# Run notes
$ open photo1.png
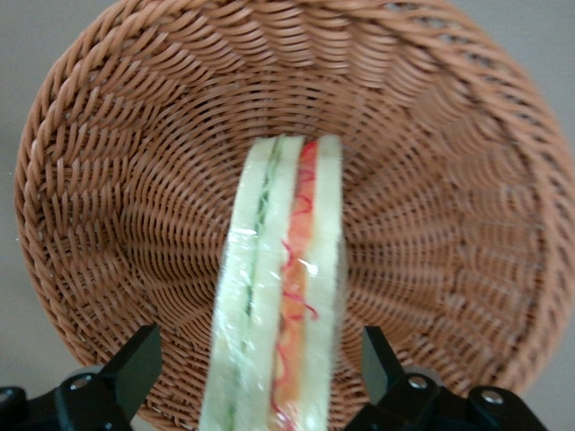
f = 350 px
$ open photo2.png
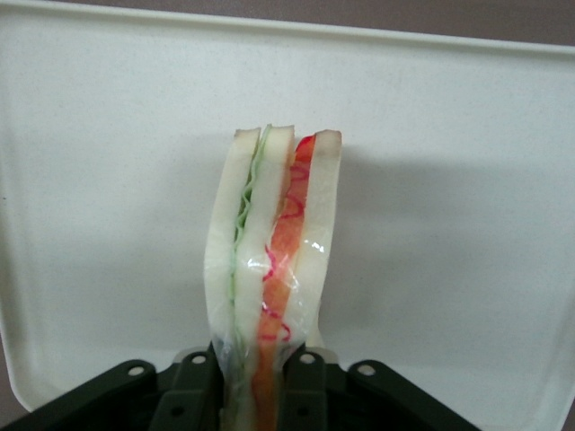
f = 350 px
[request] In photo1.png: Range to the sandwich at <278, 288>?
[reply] 13.6 cm
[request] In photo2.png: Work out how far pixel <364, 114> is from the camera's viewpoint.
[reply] 19.2 cm
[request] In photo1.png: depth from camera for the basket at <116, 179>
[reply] 21.9 cm
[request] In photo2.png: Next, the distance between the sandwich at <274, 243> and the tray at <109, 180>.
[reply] 13.6 cm
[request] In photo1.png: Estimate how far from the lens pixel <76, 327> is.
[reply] 22.5 cm
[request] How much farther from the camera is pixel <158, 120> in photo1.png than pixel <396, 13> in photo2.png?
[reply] 2.8 cm
